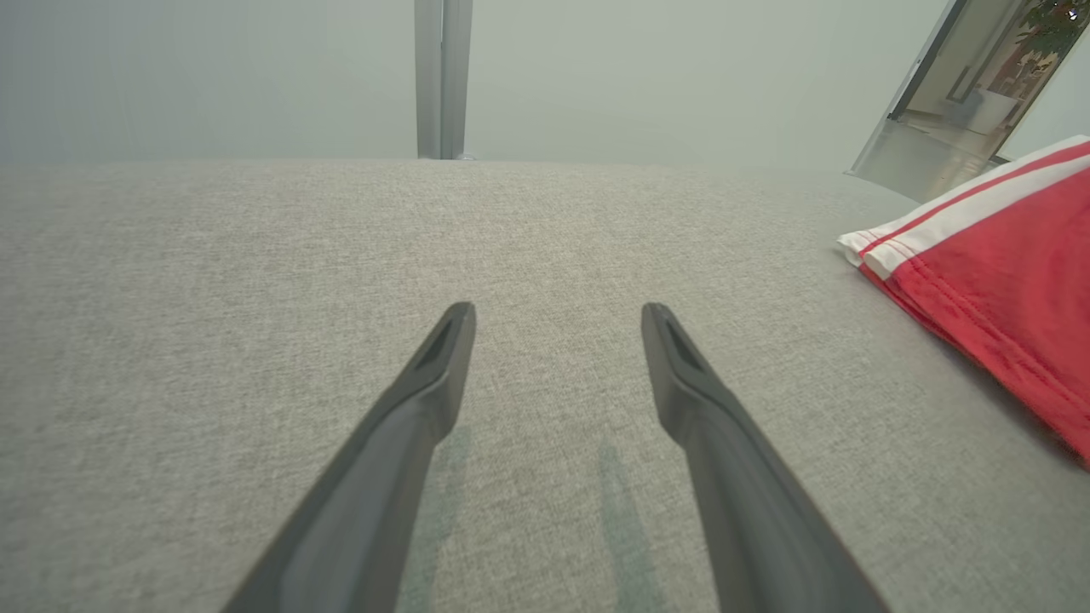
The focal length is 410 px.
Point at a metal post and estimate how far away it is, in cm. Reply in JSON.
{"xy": [450, 77], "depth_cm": 57.6}
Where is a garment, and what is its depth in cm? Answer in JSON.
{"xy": [996, 282], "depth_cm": 20.3}
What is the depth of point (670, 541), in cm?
11.5
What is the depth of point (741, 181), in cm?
38.4
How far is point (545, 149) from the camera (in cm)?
69.4
